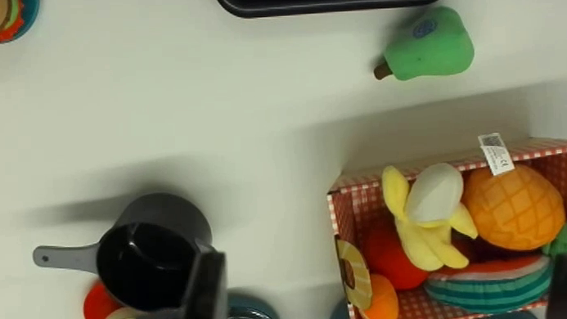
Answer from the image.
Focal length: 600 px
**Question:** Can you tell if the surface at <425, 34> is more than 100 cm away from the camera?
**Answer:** No.

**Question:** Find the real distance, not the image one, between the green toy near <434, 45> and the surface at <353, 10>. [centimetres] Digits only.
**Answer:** 9.5

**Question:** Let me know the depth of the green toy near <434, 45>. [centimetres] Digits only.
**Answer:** 59.4

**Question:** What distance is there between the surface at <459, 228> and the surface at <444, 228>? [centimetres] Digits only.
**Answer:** 1.9

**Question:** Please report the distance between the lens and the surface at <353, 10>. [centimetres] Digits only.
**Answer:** 63.3

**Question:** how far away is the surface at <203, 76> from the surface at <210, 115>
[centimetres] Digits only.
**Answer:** 4.4

